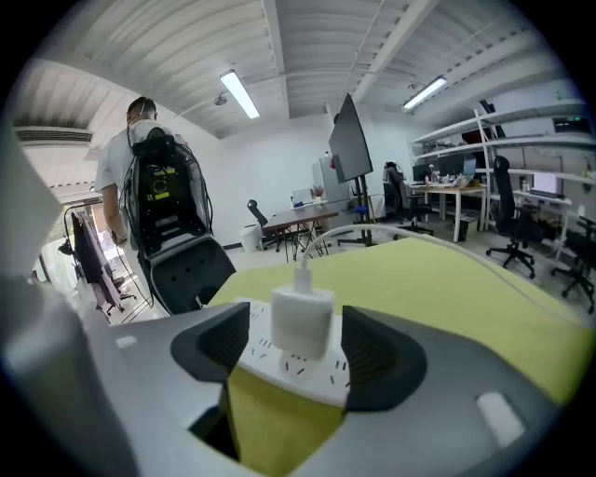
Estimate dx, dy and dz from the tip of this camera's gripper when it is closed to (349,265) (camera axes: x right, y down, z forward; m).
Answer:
(0.126, 0.011, 0.196)

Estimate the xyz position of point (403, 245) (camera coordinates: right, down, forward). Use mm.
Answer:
(281, 23, 318)

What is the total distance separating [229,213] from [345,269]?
3516 mm

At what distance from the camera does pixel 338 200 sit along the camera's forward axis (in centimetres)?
256.9

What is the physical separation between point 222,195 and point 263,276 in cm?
346.7

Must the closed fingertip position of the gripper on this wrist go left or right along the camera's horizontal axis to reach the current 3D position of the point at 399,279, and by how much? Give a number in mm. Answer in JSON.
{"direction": "right", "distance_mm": 190}

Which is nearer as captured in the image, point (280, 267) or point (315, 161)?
point (280, 267)

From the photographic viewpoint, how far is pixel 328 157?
7.662ft

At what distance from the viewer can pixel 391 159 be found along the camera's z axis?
8.895 ft

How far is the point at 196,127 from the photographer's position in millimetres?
1957

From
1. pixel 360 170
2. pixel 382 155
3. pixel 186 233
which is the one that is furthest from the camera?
pixel 382 155

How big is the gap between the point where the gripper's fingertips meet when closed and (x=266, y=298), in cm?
17.0

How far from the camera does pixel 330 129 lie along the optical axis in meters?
2.686

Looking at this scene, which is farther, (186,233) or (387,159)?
(387,159)

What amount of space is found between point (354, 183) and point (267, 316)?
303.8 centimetres

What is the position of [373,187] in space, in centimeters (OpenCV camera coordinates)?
(171.5, -109.5, 281.7)

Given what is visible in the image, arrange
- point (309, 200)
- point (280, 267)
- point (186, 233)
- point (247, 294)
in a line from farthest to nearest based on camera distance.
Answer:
point (309, 200), point (186, 233), point (280, 267), point (247, 294)

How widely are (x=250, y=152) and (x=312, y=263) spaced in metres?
3.398

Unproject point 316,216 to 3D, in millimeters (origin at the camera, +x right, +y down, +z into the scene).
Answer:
(144, -152, 1044)

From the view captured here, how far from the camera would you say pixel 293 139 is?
277.1 centimetres

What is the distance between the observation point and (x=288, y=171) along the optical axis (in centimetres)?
295.8

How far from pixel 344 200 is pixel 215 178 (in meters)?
3.014

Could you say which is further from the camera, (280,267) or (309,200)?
(309,200)

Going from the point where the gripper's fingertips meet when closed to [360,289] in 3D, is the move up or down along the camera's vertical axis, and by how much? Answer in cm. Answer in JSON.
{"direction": "down", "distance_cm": 3.7}

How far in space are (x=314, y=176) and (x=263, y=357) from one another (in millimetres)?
3107

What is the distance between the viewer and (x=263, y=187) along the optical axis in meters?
3.064

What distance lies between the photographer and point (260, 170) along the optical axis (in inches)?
116.66
